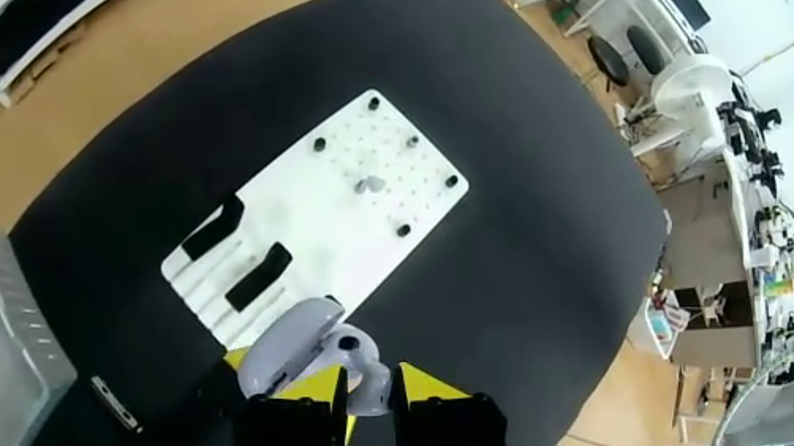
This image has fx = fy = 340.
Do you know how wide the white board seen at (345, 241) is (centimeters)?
15.9 centimeters wide.
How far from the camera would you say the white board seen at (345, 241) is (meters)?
Roughly 0.318 meters from the viewpoint.
